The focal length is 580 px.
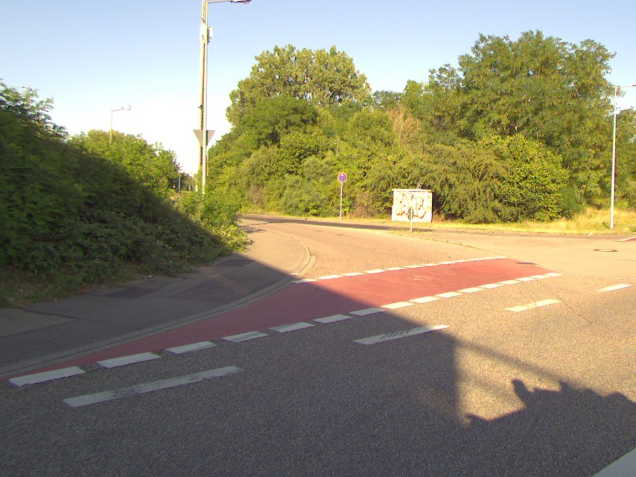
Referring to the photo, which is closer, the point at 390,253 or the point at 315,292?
the point at 315,292

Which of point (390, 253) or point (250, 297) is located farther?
point (390, 253)

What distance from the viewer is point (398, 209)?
37.7 metres

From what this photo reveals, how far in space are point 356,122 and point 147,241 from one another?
121ft

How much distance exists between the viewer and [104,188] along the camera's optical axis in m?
12.1

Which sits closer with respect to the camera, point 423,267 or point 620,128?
point 423,267

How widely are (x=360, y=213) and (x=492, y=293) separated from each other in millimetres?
31178

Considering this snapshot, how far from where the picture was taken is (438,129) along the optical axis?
166ft

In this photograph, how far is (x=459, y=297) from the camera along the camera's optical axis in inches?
364

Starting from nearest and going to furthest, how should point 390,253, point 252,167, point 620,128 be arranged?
point 390,253 < point 620,128 < point 252,167

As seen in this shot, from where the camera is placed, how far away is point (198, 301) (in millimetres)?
8702

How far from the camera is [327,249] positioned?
53.5 feet

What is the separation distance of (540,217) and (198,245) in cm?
2851

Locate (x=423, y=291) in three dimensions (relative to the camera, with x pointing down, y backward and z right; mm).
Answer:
(864, -9702, 1808)

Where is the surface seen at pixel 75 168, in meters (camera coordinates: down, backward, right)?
(-1.45, -12.63, -5.13)

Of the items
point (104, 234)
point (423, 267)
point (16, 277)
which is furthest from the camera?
point (423, 267)

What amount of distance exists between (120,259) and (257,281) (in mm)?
2391

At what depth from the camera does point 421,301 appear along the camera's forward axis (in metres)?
8.80

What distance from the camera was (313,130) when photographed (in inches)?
1862

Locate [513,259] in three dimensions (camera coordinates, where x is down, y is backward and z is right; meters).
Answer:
(0.55, -15.12, 5.24)

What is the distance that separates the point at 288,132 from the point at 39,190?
40734 millimetres

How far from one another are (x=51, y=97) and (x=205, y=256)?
4.82 metres

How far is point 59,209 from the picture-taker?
10126 millimetres
